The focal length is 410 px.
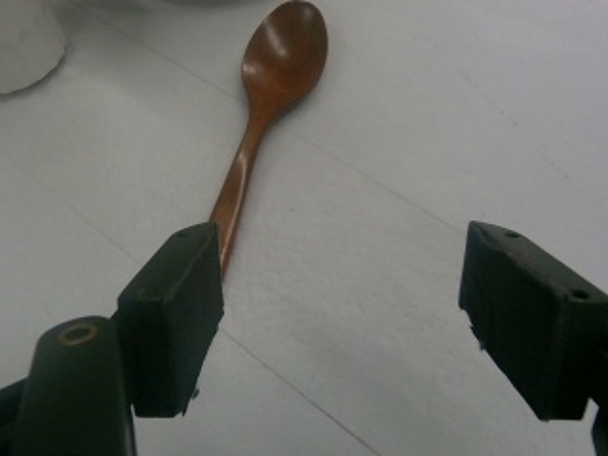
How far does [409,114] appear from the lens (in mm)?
207

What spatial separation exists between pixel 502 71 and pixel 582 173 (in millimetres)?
70

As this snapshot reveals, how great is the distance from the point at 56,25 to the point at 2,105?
0.05 meters

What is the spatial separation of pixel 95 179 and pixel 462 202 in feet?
0.55

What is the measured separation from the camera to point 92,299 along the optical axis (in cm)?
16.6

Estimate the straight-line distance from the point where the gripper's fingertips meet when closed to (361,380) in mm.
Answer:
65

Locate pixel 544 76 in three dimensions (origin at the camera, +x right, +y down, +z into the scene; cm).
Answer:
(12.9, -8.1, 21.9)

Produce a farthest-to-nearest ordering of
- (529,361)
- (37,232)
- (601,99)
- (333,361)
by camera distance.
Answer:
(601,99) > (37,232) > (333,361) > (529,361)

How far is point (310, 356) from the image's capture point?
0.512ft

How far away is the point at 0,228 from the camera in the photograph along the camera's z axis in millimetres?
179

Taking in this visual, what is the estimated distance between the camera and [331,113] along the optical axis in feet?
0.68

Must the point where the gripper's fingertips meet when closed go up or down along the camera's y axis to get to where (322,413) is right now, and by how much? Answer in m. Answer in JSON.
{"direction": "down", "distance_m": 0.060}

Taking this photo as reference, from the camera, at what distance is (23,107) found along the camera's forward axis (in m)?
0.21

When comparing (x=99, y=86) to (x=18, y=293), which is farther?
(x=99, y=86)

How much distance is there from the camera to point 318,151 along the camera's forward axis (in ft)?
0.65

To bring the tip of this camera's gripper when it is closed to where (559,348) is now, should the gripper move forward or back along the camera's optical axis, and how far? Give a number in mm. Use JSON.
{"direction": "back", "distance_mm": 45}

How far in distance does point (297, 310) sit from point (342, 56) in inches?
5.61

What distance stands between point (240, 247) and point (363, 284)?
0.05 m

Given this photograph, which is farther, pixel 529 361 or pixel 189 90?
pixel 189 90

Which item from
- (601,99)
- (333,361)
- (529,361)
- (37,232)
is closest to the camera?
(529,361)

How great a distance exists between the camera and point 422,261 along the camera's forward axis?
0.17 metres

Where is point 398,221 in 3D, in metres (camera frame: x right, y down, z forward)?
(0.041, -0.003, 0.181)

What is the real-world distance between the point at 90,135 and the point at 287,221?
0.354ft

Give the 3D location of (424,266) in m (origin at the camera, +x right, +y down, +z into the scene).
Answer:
(0.050, 0.016, 0.172)

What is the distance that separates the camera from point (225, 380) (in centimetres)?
15.2

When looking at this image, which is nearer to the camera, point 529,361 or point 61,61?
point 529,361

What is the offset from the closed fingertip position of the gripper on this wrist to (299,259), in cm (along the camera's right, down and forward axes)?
(-1.1, 0.7, 6.1)
